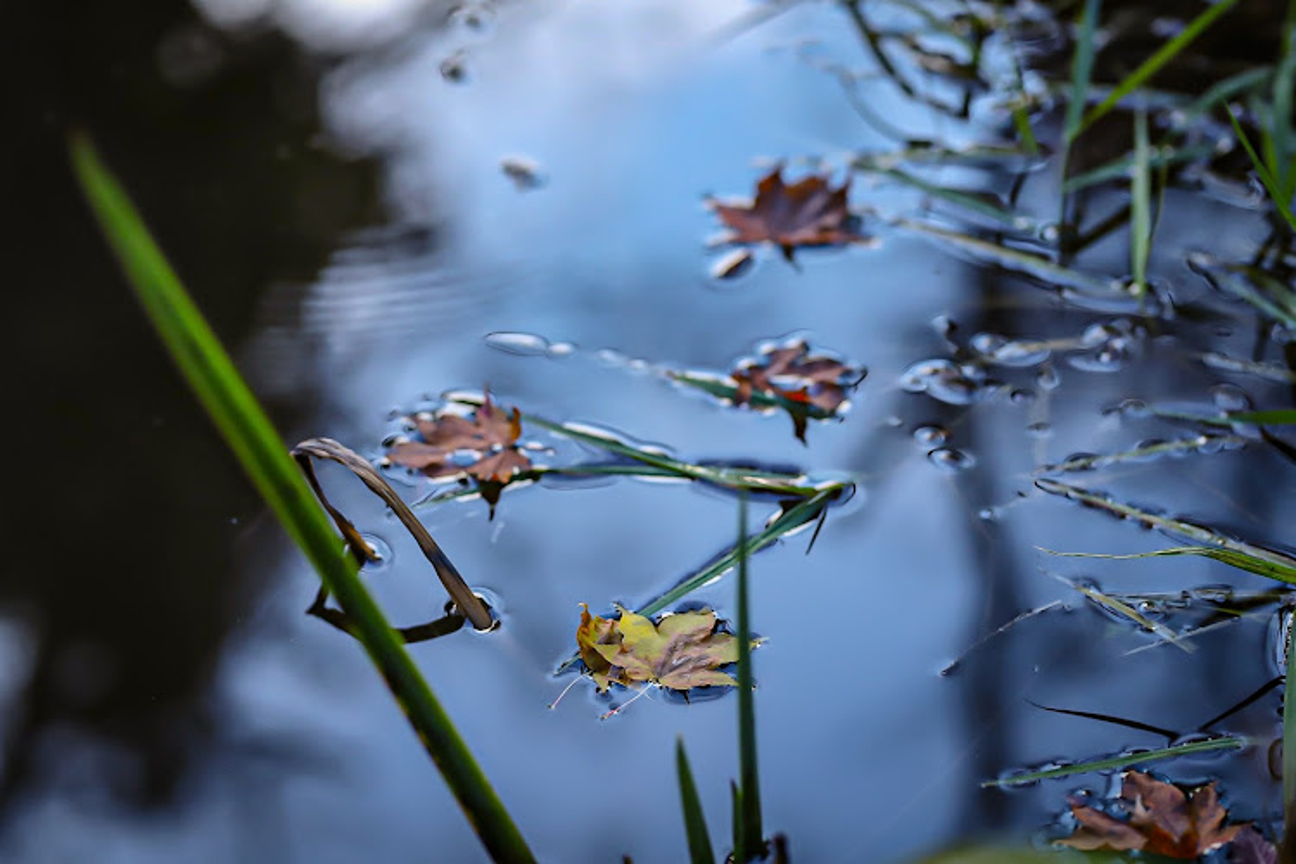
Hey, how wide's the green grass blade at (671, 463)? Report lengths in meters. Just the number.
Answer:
0.008
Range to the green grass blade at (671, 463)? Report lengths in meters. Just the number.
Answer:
0.964
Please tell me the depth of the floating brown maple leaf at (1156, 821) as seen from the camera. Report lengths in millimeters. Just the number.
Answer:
785
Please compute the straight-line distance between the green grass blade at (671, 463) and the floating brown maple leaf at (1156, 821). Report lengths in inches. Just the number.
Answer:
12.9
